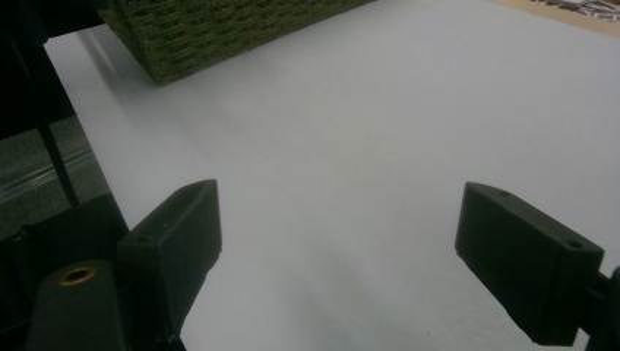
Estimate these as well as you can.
How far is the basket at 220,28 from me, looking through this camera? Give it in m. No need to be exact.

Around 0.34 m

How far is point 603,122 from me, looking through this camera? Give it in m. No need to be exact.

Around 0.26 m

How far is point 269,332 from me, looking through this camera? Give it in m. No need to be exact.

Around 0.17 m

